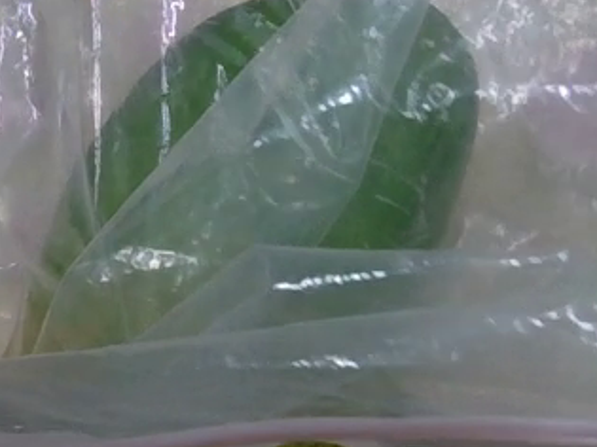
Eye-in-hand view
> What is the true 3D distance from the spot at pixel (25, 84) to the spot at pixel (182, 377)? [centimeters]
11.6
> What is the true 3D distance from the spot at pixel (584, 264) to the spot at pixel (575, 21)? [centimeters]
5.2
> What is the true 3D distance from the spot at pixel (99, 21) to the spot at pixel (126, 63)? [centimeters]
1.3
